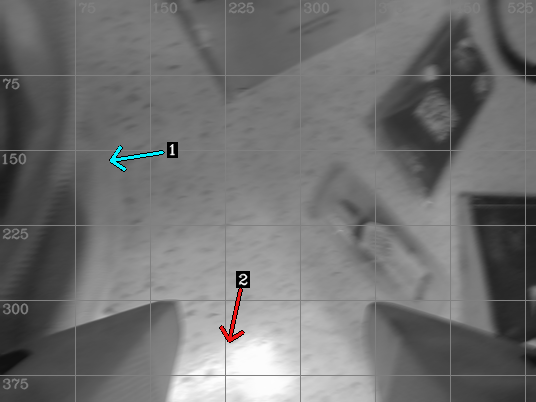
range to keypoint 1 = 156 mm.
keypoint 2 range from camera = 177 mm.
